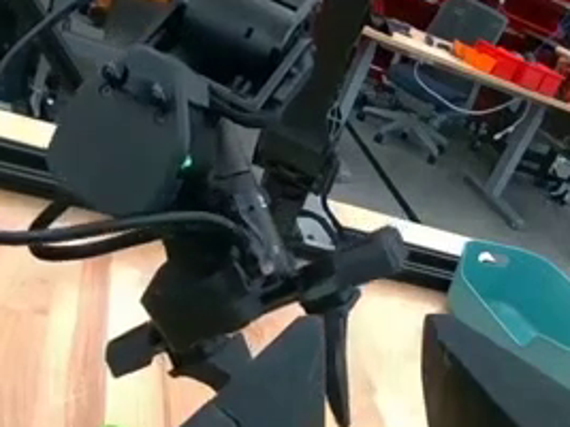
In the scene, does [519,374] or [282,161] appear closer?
[519,374]

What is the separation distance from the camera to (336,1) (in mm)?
604

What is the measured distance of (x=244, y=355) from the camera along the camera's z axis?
408mm

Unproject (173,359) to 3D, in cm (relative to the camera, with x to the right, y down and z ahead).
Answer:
(-6.1, 8.1, 38.3)

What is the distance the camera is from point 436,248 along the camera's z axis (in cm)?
90.6

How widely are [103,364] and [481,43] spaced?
351.9 centimetres

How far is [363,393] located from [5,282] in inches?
12.16

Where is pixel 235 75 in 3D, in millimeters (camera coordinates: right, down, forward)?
(-26, -73, 370)

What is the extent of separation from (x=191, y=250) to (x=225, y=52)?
0.110m

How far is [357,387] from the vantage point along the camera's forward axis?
59.5 cm

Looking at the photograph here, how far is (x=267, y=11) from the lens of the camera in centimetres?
37.2

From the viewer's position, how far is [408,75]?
399.1 cm

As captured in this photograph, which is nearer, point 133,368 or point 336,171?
point 133,368

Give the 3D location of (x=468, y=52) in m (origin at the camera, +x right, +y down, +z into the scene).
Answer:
(0.933, -0.819, 3.483)

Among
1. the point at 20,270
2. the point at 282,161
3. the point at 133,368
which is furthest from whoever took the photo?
the point at 282,161

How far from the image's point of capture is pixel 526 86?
347.8cm

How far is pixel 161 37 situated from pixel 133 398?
0.846ft

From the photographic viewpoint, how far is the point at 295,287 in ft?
1.225

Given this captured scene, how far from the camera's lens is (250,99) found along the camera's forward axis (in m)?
0.363

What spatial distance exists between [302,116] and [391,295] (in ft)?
0.751

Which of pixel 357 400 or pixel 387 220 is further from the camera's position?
pixel 387 220

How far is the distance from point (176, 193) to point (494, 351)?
0.242 meters

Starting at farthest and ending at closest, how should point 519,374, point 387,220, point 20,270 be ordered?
point 387,220
point 20,270
point 519,374
